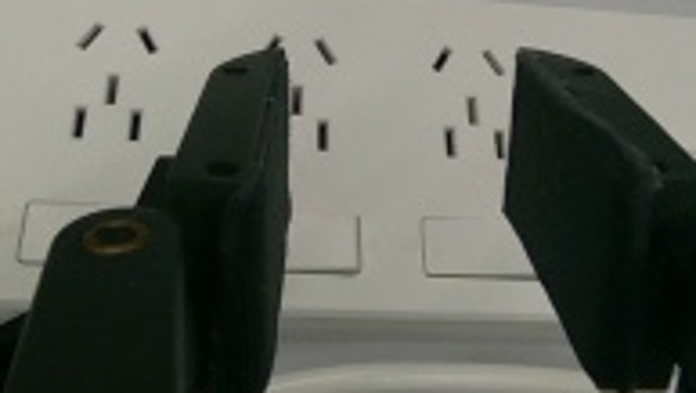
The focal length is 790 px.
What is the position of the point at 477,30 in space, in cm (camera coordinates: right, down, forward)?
(3.4, -4.3, 20.1)

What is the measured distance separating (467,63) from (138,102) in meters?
0.082

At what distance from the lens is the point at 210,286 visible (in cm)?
8.2

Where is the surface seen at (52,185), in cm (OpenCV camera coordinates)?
(-6.5, -0.3, 17.4)

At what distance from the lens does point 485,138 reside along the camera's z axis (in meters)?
0.192

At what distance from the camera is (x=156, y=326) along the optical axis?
0.065 meters

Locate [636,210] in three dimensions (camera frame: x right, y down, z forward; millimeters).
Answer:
(30, 1, 81)

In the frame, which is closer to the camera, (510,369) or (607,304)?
(607,304)

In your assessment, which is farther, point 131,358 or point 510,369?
point 510,369

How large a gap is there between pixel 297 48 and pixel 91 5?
5.2cm

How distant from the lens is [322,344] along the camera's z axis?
190 millimetres

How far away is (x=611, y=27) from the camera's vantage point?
0.680 ft

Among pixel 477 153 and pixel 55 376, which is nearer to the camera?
pixel 55 376

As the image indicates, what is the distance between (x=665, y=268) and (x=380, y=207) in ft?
0.337

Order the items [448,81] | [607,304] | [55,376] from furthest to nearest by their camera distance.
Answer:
1. [448,81]
2. [607,304]
3. [55,376]

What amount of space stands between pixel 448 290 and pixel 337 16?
7.4 centimetres

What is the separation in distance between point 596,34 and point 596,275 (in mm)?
136

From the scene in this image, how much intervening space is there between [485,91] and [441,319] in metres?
0.058

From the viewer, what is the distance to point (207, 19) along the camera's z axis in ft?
0.632

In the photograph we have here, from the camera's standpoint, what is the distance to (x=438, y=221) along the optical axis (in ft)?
0.598

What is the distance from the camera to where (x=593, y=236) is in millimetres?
88

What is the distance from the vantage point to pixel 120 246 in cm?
7.5

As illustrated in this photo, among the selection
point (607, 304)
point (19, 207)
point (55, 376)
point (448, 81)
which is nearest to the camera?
point (55, 376)
